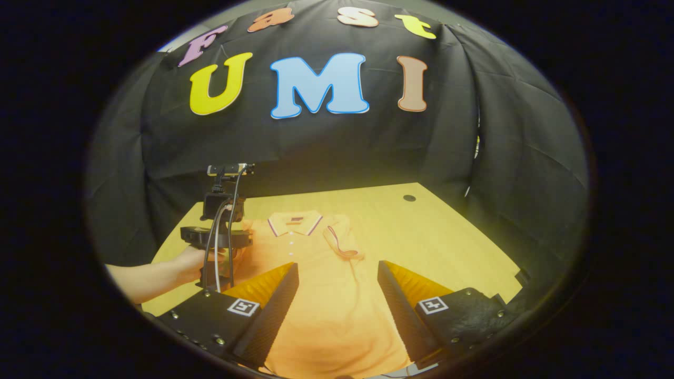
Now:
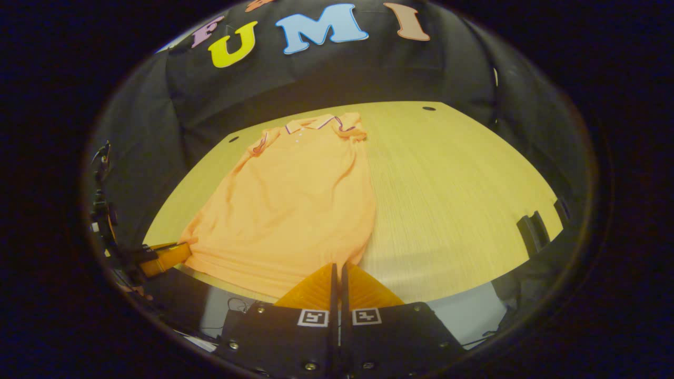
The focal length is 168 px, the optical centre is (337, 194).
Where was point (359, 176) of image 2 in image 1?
[368, 305]
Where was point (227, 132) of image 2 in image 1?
[195, 199]
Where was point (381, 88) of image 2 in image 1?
[365, 173]
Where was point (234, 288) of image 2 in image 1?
out of view
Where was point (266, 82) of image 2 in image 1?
[245, 153]
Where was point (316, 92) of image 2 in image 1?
[298, 174]
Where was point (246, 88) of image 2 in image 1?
[222, 153]
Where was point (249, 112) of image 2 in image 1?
[222, 183]
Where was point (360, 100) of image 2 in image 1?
[342, 186]
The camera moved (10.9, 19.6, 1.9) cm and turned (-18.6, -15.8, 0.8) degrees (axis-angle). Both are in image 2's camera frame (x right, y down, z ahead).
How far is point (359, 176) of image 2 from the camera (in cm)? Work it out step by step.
In image 1: (368, 305)
Lens distortion: too large to triangulate
Depth by eye ≈ 28.8 cm
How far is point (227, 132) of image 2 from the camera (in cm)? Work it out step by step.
In image 1: (195, 199)
Lens distortion: too large to triangulate
Depth by eye ≈ 71.6 cm
